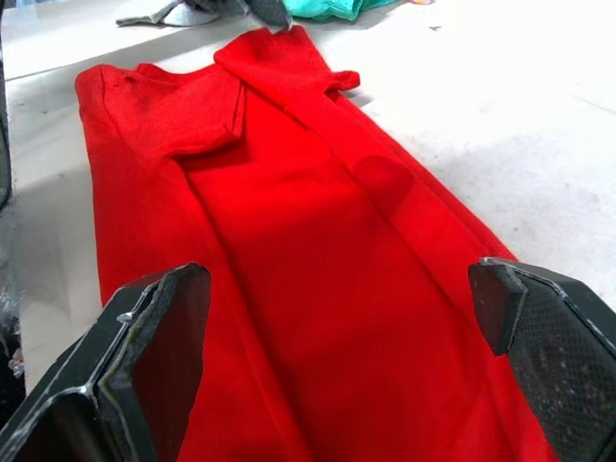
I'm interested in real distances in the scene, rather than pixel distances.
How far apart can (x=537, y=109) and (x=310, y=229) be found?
0.183 metres

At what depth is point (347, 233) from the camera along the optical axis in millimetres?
198

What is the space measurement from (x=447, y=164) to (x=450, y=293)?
0.291ft

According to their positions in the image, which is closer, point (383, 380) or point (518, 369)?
point (518, 369)

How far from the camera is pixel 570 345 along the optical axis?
0.217ft

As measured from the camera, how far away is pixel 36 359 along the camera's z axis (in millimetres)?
172

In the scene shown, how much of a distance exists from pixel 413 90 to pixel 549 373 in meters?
0.249

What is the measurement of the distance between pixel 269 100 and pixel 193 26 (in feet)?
0.708

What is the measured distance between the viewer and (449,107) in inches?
10.35

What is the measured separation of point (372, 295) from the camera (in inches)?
6.85

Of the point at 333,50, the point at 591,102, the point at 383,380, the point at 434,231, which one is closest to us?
the point at 383,380

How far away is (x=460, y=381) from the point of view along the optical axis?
0.469 feet

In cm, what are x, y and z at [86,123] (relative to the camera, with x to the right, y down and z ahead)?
(-16.6, -7.9, 27.8)

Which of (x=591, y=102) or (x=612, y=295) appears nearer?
(x=612, y=295)

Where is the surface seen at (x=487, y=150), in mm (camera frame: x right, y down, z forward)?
(109, -48, 227)

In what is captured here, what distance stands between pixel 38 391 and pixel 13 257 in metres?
0.208

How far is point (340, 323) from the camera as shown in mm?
164

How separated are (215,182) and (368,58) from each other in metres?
0.187

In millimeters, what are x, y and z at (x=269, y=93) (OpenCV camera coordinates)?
(-30, -105, 290)

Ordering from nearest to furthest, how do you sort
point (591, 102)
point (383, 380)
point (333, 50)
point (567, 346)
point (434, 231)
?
point (567, 346)
point (383, 380)
point (434, 231)
point (591, 102)
point (333, 50)

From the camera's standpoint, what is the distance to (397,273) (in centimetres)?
18.2

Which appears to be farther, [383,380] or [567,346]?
[383,380]

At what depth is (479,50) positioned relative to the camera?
1.041ft
